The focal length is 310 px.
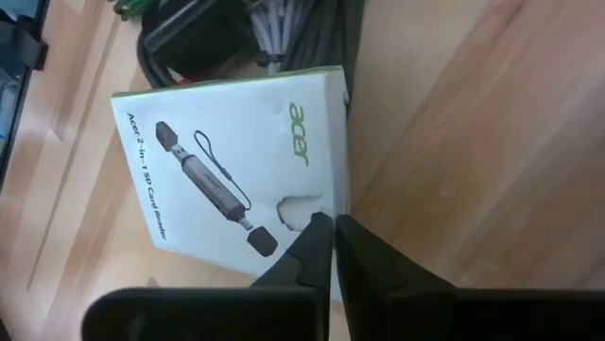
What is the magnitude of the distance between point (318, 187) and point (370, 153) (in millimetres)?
40

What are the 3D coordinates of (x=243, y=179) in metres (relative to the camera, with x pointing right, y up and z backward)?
(-0.024, -0.003, -0.123)

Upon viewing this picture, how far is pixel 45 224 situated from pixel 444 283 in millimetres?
341

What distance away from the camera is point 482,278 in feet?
0.382

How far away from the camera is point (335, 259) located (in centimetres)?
9.7

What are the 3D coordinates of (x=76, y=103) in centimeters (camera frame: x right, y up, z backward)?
(-18.7, 5.7, -24.9)

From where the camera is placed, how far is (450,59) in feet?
0.398

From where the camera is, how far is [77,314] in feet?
0.823

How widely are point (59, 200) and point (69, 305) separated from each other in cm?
9.0

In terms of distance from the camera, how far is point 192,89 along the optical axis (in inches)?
4.76

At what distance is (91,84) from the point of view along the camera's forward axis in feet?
0.784

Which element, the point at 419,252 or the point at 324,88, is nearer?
the point at 324,88

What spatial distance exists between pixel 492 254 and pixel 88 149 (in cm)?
27.9

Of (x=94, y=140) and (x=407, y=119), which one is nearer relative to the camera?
(x=407, y=119)

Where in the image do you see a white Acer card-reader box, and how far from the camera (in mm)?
[236,170], 124 mm

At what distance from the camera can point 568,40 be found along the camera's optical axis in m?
0.104

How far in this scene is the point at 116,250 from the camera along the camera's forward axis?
0.738 feet
